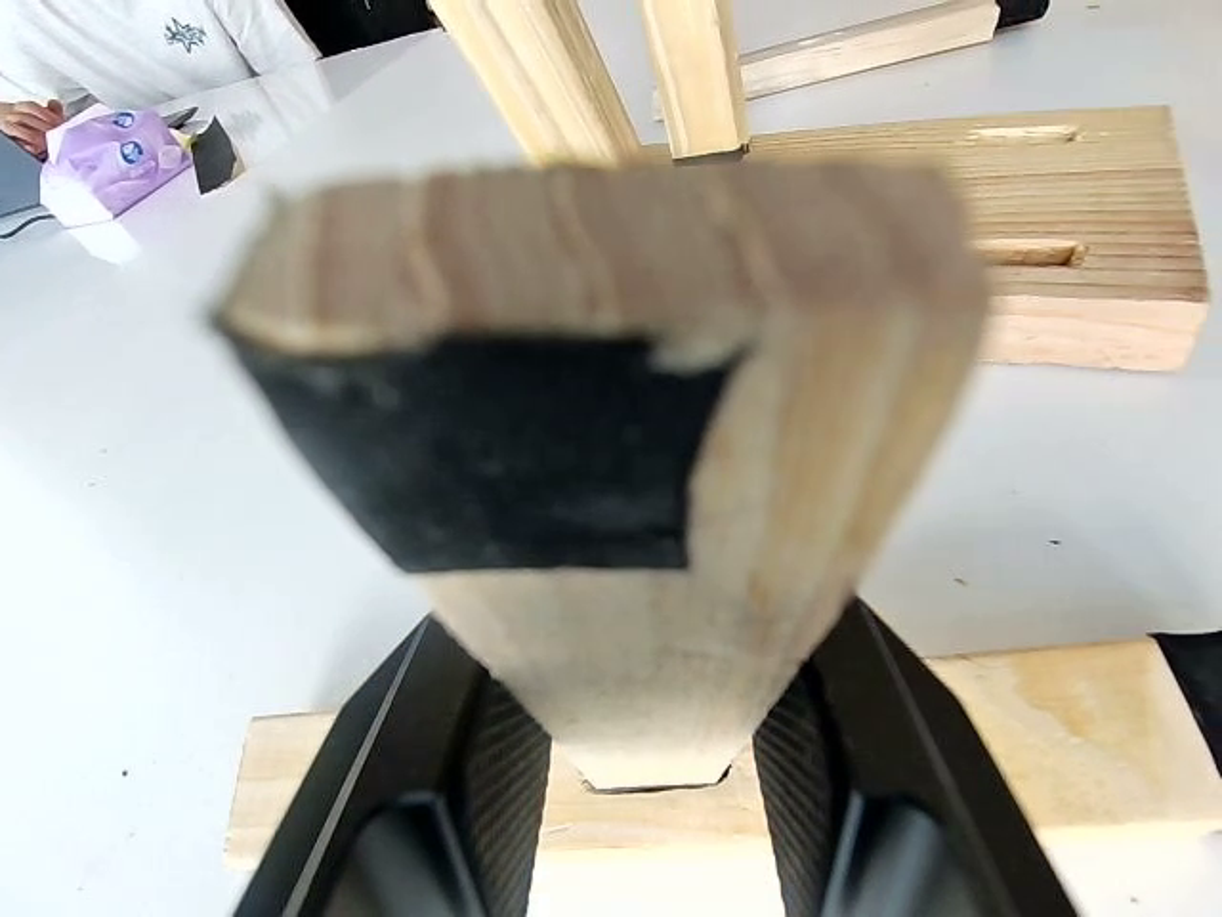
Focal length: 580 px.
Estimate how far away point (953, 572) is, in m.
0.15
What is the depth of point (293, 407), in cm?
3.1
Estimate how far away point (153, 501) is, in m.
0.24
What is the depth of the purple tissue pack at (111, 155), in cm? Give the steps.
Physical size ≈ 13.7 cm
Edge pixels: (42, 202), (161, 122)
Apparent size = √((161 - 42)² + (202 - 122)²) = 143 px
Depth = focal length × physical size / apparent size = 580 × 13.7 / 143 = 55.6 cm
